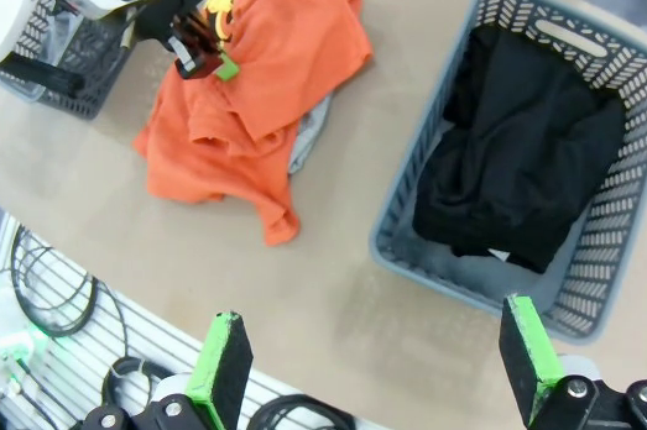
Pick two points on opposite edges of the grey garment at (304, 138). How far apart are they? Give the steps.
True span ≈ 8.8 cm
Edge pixels: (289, 173), (321, 102)
Apparent span = √((321 − 289)² + (173 − 102)²) = 78 px
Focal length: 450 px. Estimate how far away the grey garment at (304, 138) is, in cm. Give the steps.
Depth = focal length × true span ÷ apparent span = 450 × 8.8 ÷ 78 = 50.8 cm
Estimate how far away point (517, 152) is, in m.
0.383
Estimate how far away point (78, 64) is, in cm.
45.7
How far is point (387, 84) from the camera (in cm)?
52.0
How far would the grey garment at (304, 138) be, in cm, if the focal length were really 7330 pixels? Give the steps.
Depth = focal length × true span ÷ apparent span = 7330 × 8.8 ÷ 78 = 827.0 cm
